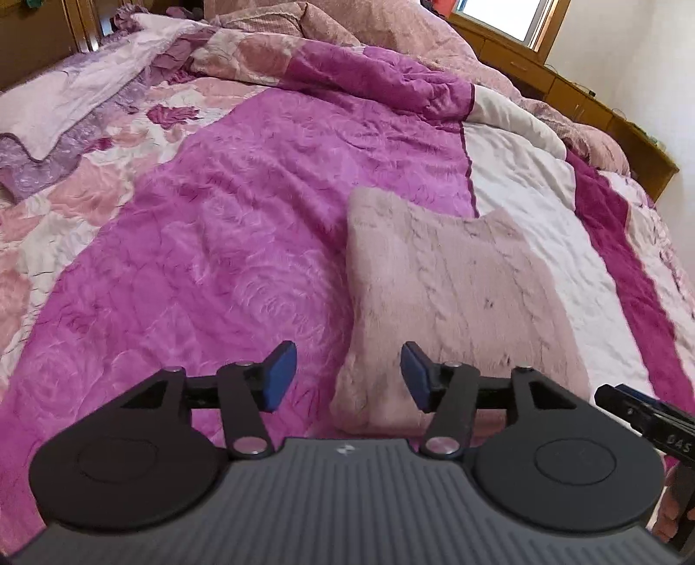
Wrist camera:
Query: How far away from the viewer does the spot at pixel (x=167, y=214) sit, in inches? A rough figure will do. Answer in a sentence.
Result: In this image, the depth of the spot at pixel (x=167, y=214) is roughly 11 inches.
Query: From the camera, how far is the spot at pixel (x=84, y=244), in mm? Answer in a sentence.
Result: The z-distance from the camera to the spot at pixel (x=84, y=244) is 229 millimetres.
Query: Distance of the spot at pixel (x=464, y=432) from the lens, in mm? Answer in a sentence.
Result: The spot at pixel (x=464, y=432) lies at roughly 64 millimetres from the camera.
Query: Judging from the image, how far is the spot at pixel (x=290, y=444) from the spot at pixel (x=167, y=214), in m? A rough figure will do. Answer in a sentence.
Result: In the real scene, the spot at pixel (x=290, y=444) and the spot at pixel (x=167, y=214) are separated by 0.29 metres, point to point.
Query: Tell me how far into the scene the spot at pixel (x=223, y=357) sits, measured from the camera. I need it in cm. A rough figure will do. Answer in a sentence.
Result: Measured from the camera, the spot at pixel (x=223, y=357) is 20 centimetres away.
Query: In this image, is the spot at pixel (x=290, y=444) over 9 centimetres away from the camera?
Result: no
